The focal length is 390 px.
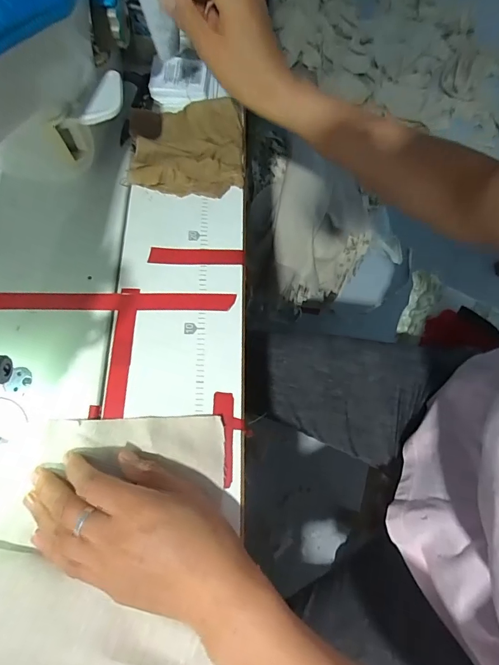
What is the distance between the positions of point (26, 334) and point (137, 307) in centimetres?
10.1

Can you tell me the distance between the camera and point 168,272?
38.0cm

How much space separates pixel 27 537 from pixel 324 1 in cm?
197.6

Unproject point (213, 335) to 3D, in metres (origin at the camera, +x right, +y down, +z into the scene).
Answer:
(-0.033, 0.002, 0.364)

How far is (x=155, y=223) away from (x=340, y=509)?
0.89 meters

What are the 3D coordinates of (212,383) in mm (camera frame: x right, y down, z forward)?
(-33, 44, 351)

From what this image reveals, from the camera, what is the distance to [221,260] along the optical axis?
1.262ft

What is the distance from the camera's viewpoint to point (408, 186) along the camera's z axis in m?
0.37

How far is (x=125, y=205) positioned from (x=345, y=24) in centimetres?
174.5

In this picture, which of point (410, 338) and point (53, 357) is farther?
point (410, 338)

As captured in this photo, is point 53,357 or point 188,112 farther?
point 188,112

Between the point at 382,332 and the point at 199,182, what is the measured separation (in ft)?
3.32

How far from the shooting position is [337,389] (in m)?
0.52

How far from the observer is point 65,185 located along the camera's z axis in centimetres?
41.4

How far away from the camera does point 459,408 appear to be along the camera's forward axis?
450 mm

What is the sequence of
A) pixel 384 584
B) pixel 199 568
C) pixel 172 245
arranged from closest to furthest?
pixel 199 568 < pixel 172 245 < pixel 384 584

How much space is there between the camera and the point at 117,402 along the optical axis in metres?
0.34

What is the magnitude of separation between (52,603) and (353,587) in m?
0.35

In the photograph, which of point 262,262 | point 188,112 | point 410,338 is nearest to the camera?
point 188,112

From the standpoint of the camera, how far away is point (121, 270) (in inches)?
14.86

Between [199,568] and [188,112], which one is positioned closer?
[199,568]

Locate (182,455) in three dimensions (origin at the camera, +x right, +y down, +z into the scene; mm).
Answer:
(-55, 100, 329)

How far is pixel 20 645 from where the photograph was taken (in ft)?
0.94
